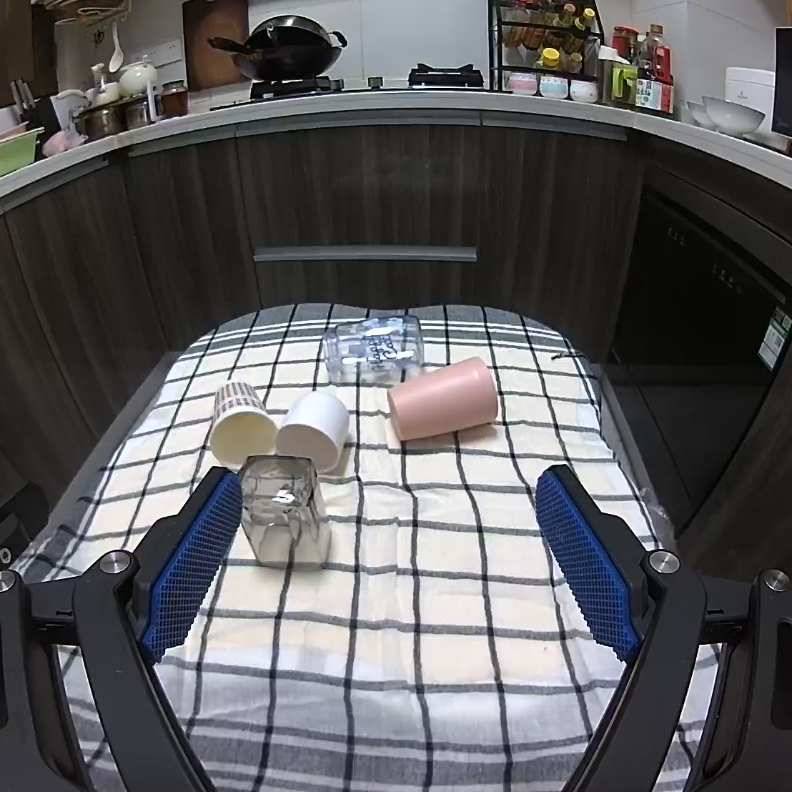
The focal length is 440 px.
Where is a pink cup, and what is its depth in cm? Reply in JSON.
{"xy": [447, 399], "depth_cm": 44.5}
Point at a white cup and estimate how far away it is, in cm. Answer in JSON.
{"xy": [316, 425], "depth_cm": 40.5}
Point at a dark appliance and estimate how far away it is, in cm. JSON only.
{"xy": [713, 290], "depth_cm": 61.0}
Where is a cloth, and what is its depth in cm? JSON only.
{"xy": [439, 657], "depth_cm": 27.1}
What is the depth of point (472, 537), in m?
0.364
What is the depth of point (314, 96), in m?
0.872
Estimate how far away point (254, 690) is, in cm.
24.8
